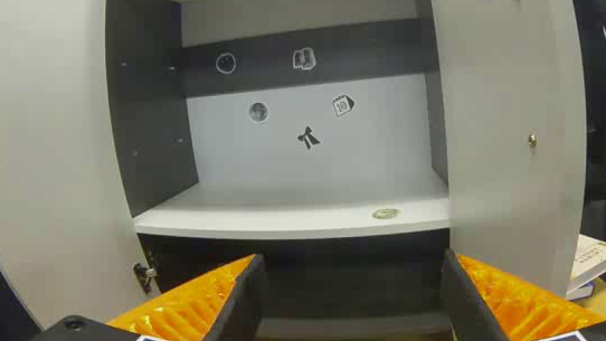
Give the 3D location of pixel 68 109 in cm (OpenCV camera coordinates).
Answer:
(-31.3, -7.4, 39.4)

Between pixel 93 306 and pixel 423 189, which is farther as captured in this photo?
pixel 423 189

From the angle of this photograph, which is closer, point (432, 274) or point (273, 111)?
point (432, 274)

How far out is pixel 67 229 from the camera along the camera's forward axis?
1.255 ft

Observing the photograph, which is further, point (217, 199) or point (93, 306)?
point (217, 199)

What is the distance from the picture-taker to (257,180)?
2.457 ft

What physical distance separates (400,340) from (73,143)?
2.013 feet

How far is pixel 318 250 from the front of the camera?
0.68 metres

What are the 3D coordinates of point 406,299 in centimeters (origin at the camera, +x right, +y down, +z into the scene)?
(15.0, 23.1, 50.6)

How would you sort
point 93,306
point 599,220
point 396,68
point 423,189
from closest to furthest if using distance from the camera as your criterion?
point 93,306
point 423,189
point 396,68
point 599,220

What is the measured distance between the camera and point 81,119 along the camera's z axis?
0.42m

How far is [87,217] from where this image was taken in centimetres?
42.5

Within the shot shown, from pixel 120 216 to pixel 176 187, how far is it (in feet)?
0.64

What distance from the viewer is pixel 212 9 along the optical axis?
2.223ft

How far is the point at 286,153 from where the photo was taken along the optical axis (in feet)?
2.42

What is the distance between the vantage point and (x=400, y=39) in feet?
2.07

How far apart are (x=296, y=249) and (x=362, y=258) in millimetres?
128

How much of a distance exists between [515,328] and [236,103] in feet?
2.31

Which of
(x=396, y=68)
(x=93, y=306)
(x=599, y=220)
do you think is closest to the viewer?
(x=93, y=306)

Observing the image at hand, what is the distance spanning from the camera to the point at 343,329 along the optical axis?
467 mm

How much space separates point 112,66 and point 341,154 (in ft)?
1.54

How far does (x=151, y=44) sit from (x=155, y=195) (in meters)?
0.31

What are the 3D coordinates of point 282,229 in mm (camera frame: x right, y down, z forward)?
(-28, 88, 463)
